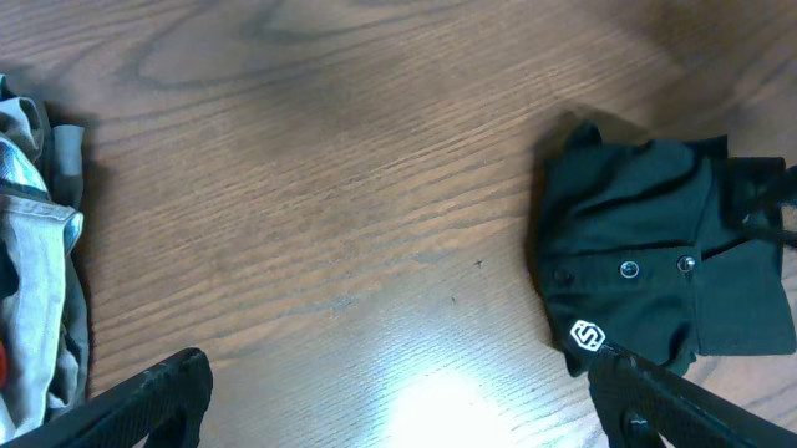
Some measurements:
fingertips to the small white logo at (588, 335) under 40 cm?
yes

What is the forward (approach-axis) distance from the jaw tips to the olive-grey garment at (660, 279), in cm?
approx. 18.6 cm

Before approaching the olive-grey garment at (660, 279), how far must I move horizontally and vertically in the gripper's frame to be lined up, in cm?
19.8 cm right and 10.1 cm down

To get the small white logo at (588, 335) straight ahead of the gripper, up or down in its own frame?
down

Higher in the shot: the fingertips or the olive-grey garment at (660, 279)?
the olive-grey garment at (660, 279)

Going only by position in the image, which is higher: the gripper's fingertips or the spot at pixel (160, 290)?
the spot at pixel (160, 290)

